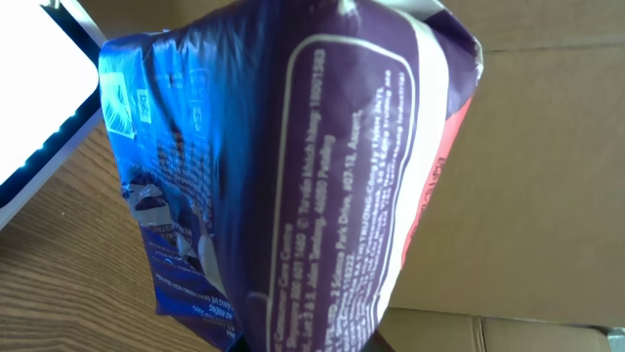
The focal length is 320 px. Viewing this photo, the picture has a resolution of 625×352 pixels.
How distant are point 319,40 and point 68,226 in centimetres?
23.6

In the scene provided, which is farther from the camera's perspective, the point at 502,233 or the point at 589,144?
the point at 502,233

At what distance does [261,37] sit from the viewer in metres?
0.056

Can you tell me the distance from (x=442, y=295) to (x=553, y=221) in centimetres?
27.9

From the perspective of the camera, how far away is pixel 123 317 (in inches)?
9.96

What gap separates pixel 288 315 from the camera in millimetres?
60

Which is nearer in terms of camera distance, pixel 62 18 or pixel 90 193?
pixel 62 18

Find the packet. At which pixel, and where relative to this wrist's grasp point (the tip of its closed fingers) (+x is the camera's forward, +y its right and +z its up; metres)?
[293, 176], offset (-0.038, -0.003, 0.035)

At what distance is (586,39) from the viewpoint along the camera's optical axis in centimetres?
17.7

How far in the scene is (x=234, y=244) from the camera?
67mm

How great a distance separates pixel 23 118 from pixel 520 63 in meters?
0.253

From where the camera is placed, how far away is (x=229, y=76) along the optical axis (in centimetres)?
6.3

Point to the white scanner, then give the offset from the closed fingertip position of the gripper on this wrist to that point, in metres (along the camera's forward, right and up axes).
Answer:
(34,108), offset (0.023, -0.103, 0.060)

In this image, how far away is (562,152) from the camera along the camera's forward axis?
252 mm

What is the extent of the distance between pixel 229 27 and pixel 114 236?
0.241 m

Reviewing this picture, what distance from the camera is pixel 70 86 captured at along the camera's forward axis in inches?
5.05

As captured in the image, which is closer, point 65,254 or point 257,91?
point 257,91

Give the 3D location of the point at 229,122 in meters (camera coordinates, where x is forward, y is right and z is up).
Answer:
(0.065, -0.016, 0.011)

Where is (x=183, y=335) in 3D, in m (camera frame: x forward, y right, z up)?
(0.326, -0.131, -0.167)
